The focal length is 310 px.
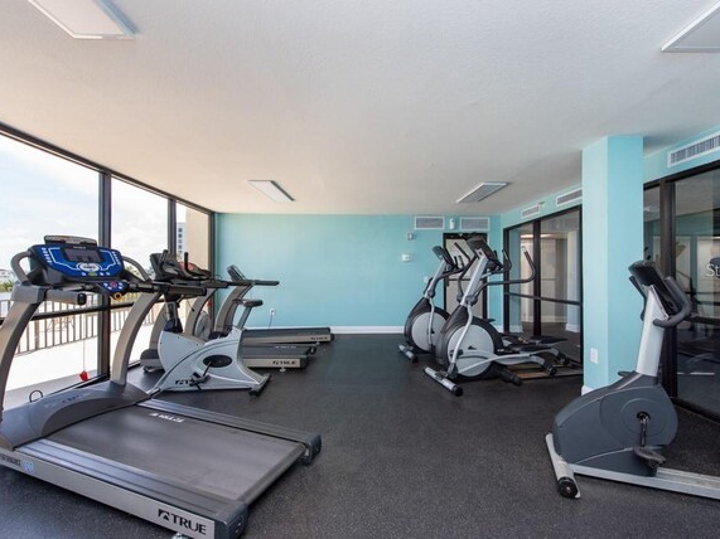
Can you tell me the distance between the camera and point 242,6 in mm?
1426

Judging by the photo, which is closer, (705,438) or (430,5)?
(430,5)

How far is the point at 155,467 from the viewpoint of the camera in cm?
183

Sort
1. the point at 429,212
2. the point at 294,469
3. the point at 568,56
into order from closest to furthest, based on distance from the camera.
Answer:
the point at 568,56
the point at 294,469
the point at 429,212

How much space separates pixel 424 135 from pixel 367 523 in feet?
8.97

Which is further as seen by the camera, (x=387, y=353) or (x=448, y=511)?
(x=387, y=353)

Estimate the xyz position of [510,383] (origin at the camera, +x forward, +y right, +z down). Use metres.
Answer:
(3.41, 1.73, 1.31)

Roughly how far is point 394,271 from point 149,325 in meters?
4.52

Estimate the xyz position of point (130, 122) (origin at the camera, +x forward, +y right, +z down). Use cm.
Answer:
(259, -184, -119)

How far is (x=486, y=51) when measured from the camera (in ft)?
5.30

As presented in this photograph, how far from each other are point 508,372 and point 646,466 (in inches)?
71.8

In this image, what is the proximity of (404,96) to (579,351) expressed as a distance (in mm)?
4396

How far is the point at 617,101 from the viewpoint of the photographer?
6.70 ft

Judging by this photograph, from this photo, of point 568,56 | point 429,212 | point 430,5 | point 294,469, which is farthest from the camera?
point 429,212

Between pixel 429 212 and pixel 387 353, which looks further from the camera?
pixel 429 212

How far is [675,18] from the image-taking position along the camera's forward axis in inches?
53.5

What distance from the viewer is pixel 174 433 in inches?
86.7

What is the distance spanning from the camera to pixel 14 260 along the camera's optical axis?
6.93 feet

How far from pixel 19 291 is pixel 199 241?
4.29 metres

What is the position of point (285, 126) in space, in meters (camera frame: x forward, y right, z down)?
(2.55, -0.60, -1.17)

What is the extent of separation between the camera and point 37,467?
1.85 meters

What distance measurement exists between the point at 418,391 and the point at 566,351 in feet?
9.39

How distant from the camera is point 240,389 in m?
3.42
